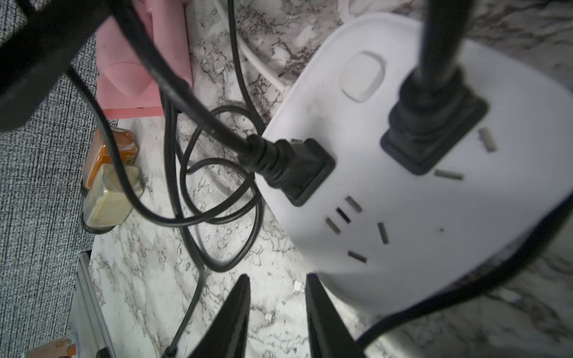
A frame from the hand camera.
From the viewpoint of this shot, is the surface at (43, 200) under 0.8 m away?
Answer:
Yes
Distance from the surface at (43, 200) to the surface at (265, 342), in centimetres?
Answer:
Best guess: 49.5 cm.
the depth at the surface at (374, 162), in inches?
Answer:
It's about 3.3 in away.
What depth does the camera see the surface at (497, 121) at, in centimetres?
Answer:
About 6.5 cm.
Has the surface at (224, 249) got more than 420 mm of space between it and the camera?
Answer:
No
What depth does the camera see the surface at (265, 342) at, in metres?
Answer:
I'd estimate 0.140 m.
